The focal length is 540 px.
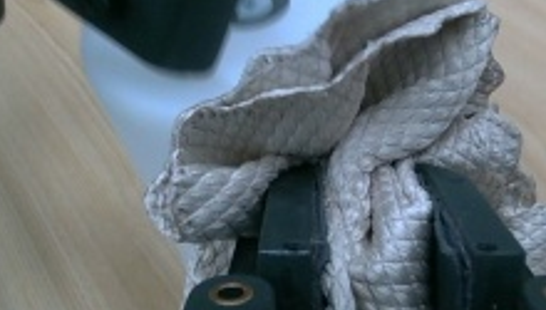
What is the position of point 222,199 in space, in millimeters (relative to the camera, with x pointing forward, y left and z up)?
(93, 9, -8)

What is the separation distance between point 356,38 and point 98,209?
0.190m

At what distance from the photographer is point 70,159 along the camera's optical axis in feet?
0.911

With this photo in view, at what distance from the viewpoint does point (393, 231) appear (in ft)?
0.280

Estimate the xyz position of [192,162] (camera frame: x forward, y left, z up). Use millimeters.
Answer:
(96, 14, -1)

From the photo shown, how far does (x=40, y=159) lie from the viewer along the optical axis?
11.06 inches

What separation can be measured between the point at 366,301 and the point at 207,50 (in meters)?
0.053

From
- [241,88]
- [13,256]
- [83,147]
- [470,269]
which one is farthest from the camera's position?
[83,147]

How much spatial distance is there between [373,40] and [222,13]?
0.027 m

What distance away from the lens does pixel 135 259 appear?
0.766ft

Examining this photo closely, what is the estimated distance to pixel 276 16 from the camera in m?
0.113

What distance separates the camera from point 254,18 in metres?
0.116

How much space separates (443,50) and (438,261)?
39mm

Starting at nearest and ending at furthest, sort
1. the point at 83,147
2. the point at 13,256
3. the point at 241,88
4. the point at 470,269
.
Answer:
the point at 470,269 < the point at 241,88 < the point at 13,256 < the point at 83,147

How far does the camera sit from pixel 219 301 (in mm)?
69

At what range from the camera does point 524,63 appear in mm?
275

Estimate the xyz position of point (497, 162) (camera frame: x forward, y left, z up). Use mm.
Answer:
(100, -43, -1)

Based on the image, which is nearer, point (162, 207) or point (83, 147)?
point (162, 207)

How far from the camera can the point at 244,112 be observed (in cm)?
9.2

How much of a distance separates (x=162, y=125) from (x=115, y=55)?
0.038 m

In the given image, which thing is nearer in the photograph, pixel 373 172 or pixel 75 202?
pixel 373 172

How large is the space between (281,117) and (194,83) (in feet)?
0.056

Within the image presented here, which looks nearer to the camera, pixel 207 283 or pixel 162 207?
pixel 207 283
